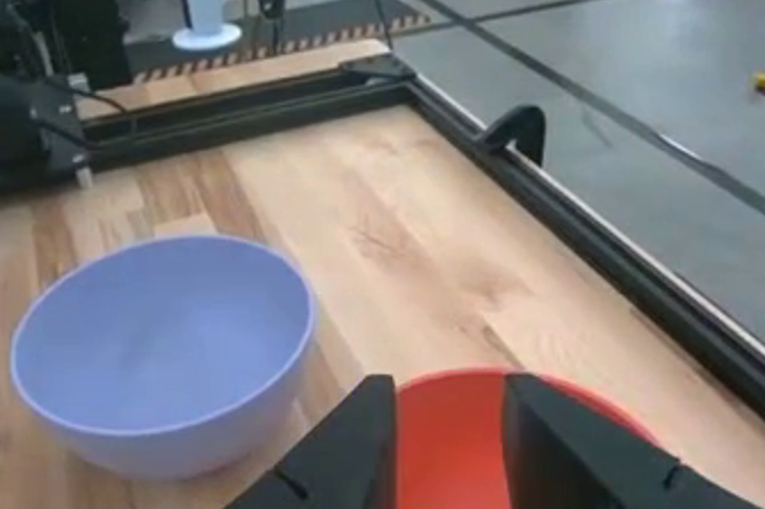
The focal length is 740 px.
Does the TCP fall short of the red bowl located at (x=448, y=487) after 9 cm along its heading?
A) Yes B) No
A
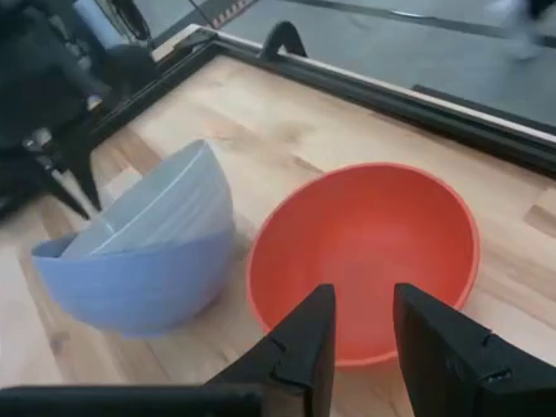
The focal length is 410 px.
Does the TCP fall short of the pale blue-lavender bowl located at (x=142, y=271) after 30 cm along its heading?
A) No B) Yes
A
